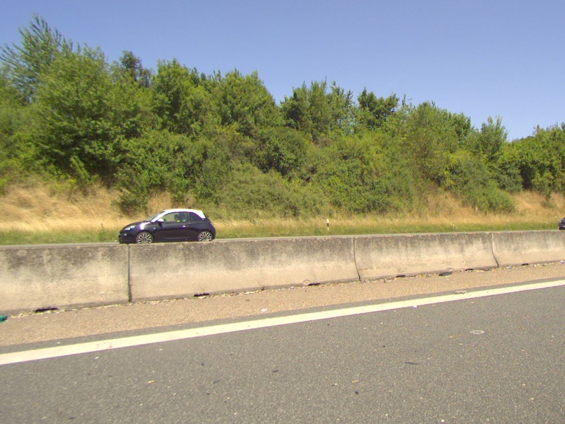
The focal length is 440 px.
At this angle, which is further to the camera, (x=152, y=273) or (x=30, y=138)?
(x=30, y=138)

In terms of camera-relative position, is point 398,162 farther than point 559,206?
No

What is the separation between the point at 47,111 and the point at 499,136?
142 ft

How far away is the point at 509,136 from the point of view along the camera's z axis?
5820 cm

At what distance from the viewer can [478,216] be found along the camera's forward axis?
3848 centimetres

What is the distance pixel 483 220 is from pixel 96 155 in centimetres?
2907

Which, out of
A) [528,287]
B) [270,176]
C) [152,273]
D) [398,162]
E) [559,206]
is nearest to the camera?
[152,273]

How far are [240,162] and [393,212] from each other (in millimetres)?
12731

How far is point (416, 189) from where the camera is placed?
40.1 m

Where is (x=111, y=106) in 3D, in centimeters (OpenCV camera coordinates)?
(-1049, -633, 2833)

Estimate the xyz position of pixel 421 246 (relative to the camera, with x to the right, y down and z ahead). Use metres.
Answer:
(2.98, 0.71, 9.19)

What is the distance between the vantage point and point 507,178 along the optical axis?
154 feet

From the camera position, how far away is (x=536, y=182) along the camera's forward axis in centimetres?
4896

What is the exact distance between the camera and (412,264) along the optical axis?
891cm

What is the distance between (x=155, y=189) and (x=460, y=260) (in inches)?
913

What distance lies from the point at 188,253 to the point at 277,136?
2821 cm

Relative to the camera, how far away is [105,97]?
92.5 feet

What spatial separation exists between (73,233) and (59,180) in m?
6.12

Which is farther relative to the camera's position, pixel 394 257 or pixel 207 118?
pixel 207 118

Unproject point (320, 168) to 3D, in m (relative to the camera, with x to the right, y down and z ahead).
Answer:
(3.07, -3.35, 35.23)

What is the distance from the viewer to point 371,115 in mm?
48635

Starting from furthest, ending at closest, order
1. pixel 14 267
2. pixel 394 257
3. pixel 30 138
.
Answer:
pixel 30 138, pixel 394 257, pixel 14 267

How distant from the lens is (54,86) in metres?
26.6
